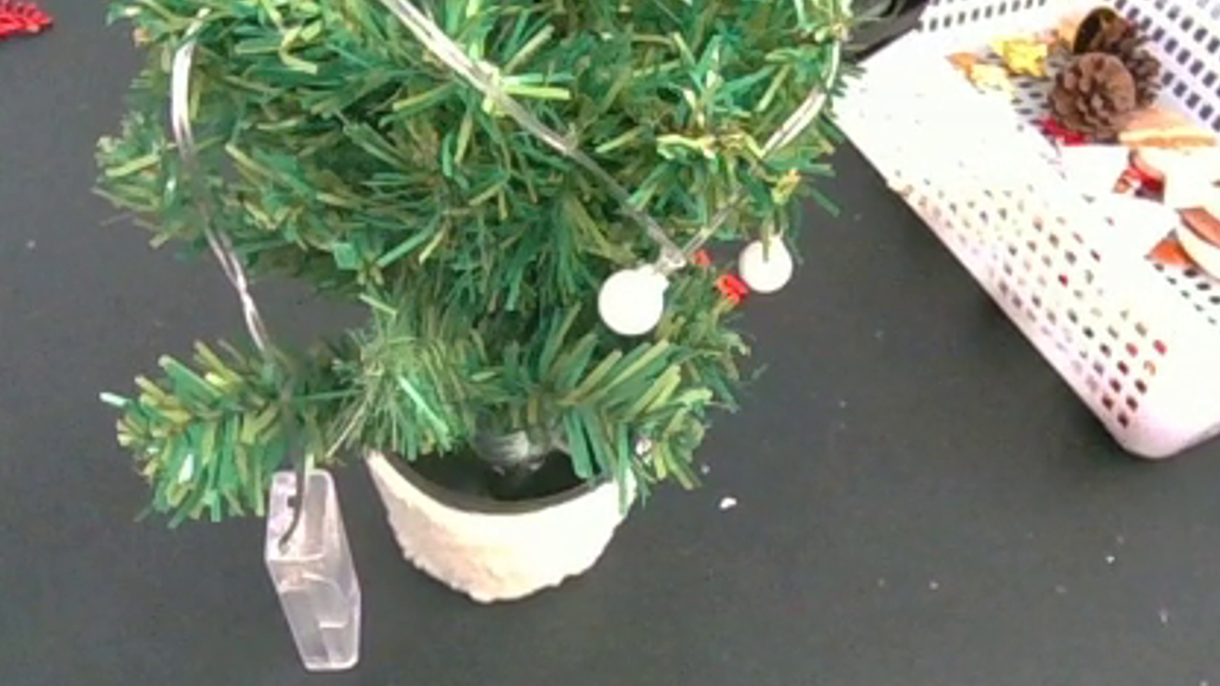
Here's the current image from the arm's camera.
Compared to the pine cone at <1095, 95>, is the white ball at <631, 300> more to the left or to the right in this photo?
left

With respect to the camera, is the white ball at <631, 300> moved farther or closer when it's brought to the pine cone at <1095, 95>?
farther

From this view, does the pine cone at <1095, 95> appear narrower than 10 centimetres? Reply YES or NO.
YES

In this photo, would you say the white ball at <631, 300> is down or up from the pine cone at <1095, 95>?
down

